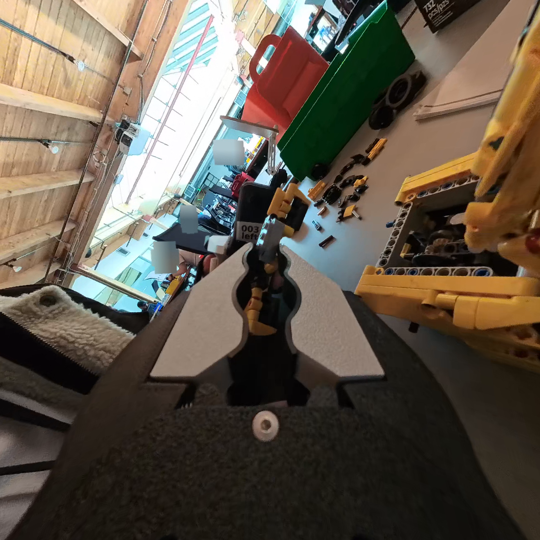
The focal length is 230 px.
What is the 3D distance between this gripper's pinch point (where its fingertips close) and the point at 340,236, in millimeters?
185

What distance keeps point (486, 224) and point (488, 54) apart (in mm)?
314

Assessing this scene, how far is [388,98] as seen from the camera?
0.355m

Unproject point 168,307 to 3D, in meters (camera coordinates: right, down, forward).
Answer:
(-0.039, 0.015, 0.087)

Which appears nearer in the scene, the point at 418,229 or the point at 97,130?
the point at 418,229

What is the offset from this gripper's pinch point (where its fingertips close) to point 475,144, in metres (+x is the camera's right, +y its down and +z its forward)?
(0.182, -0.095, 0.047)

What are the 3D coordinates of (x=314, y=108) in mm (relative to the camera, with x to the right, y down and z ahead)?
(85, -308, 433)

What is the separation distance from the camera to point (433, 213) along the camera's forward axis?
0.552 ft

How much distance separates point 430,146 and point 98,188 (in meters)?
5.659

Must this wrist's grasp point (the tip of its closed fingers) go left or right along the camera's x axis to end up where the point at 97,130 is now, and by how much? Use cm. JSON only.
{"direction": "left", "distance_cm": 294.2}

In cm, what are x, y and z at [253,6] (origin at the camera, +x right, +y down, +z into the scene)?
(-34.0, -535.9, 460.0)

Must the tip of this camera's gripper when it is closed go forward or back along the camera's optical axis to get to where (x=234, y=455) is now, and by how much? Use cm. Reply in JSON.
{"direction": "back", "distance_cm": 10.7}

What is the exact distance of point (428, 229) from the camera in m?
0.171

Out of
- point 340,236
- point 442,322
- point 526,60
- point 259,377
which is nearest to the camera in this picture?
point 526,60

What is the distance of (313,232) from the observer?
0.388m

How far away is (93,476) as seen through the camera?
4.3 centimetres

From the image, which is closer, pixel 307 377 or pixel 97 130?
pixel 307 377

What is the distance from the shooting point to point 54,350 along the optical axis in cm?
23.1

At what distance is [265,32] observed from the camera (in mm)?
4693

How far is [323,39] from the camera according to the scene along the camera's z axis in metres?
3.294

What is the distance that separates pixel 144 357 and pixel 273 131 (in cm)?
101.9

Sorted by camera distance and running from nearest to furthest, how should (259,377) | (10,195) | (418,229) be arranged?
(418,229) → (259,377) → (10,195)

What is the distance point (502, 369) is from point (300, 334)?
0.380 feet

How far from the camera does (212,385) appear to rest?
0.060 meters

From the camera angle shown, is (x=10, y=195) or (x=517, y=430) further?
(x=10, y=195)

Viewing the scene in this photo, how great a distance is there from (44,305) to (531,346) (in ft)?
1.240

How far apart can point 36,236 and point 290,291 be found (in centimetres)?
575.5
